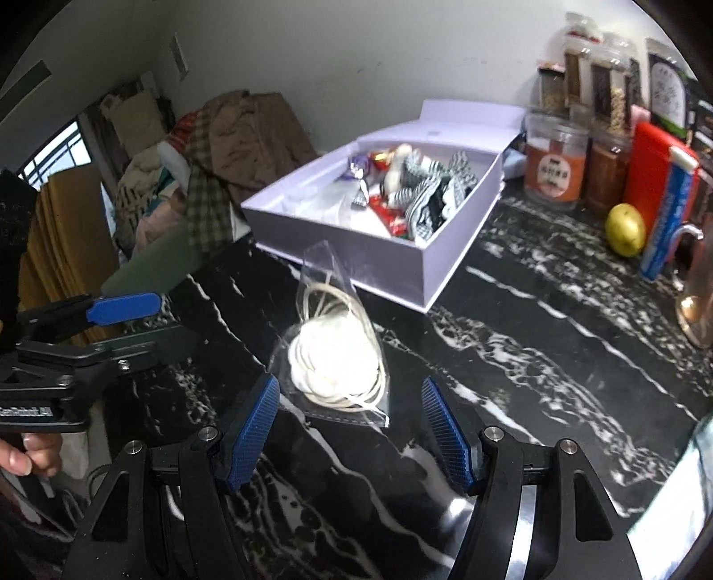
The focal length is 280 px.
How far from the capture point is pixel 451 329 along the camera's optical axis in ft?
0.609

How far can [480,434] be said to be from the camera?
0.075 meters

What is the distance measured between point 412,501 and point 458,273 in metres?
0.178

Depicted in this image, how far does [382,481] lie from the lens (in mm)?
127

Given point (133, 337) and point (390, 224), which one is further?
point (390, 224)

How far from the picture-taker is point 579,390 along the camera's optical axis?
5.02 inches

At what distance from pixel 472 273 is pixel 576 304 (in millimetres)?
99

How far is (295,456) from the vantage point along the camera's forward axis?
14.5cm

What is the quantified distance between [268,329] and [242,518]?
0.149 metres

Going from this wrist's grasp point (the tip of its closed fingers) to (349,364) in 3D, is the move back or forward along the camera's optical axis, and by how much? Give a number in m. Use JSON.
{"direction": "forward", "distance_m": 0.031}

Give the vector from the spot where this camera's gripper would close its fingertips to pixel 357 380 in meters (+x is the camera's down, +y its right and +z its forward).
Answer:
(0.008, 0.002, 0.027)

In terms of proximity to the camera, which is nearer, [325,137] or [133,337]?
[133,337]

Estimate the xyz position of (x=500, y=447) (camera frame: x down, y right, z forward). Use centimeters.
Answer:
(4.3, 4.5, 6.6)

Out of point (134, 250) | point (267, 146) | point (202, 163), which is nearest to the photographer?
point (202, 163)

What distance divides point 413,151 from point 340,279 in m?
0.167

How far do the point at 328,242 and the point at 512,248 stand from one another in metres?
0.175

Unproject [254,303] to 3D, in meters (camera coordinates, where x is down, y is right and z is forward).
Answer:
(-0.001, -0.092, 0.248)

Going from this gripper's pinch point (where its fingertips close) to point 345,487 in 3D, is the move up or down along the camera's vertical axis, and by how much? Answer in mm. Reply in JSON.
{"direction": "down", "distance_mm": 65}

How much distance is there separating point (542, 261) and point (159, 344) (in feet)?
0.960

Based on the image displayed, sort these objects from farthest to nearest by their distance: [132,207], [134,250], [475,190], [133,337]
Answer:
[132,207] > [134,250] > [475,190] > [133,337]

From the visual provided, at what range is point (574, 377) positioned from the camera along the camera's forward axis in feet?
0.442

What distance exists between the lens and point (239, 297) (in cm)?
25.9

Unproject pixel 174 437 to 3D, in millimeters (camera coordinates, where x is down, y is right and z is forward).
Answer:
(103, -138, 163)

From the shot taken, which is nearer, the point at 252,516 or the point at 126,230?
the point at 252,516

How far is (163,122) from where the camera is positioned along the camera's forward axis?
1.856 meters

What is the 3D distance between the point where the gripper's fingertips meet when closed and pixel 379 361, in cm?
3.9

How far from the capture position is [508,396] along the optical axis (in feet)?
0.467
